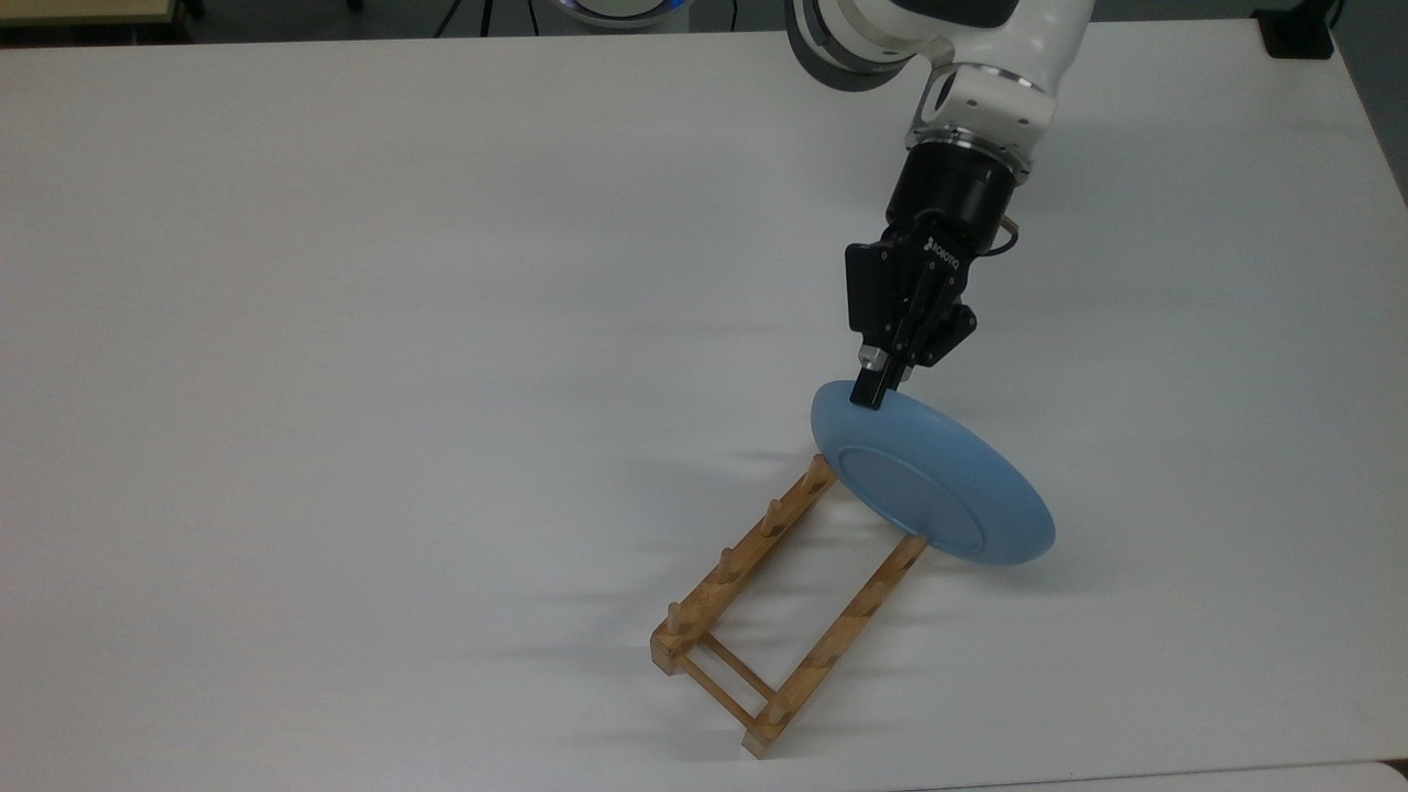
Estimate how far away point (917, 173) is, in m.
0.649
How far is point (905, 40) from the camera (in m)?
0.660
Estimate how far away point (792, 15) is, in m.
0.746
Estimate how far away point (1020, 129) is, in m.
0.607
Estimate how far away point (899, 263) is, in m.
0.638
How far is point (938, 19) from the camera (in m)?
0.631
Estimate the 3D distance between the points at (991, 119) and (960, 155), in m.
0.035
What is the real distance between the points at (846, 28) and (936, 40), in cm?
6.3
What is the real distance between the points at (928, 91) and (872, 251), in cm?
13.2
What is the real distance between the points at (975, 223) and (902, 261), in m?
0.053
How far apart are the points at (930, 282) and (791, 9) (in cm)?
25.6
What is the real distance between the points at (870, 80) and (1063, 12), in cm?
14.7
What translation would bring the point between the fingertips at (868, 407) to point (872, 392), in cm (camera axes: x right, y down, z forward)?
0.1, -1.0, -1.0
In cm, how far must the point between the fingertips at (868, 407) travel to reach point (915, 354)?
4.8
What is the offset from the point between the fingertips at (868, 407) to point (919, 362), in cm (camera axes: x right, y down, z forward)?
3.7, -3.1, 1.5
